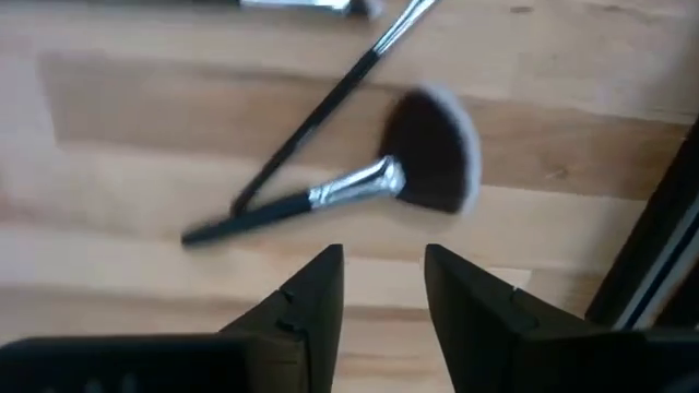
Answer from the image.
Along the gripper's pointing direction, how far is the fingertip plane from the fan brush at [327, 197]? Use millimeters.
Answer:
In the pointing direction, the distance still to close between the jaws and the fan brush at [327, 197] is 64 millimeters.
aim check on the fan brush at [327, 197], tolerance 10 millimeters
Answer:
no
